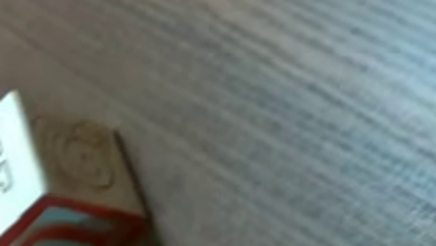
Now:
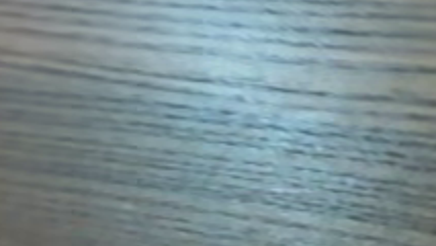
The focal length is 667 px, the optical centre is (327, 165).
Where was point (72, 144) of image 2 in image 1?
[325, 184]
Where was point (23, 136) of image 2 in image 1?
[275, 153]
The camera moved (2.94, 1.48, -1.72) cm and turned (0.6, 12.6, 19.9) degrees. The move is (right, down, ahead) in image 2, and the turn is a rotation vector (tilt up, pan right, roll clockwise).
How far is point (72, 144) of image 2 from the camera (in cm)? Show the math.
Same point in image 1: (325, 184)
Lens distortion: small
Without the rotation = (325, 184) rotated by (-0.6, -12.6, -19.9) degrees = (187, 217)
Parallax in x = 187 - 72 = 115 px
Pixels from centre = 187 - 327 = -140 px
Depth = (focal length * move right - pixels from centre * move ahead) / parallax = (667 * 2.94 - (-140) * (-1.72)) / 115 = (1960.98 - 240.8) / 115 = 1720.18 / 115 = 15.0 cm
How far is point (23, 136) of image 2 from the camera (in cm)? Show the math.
Same point in image 1: (275, 153)
Lens distortion: small
Without the rotation = (275, 153) rotated by (-0.6, -12.6, -19.9) degrees = (126, 205)
Parallax in x = 126 - 23 = 103 px
Pixels from centre = 126 - 327 = -201 px
Depth = (focal length * move right - pixels from centre * move ahead) / parallax = (667 * 2.94 - (-201) * (-1.72)) / 103 = (1960.98 - 345.72) / 103 = 1615.26 / 103 = 15.7 cm
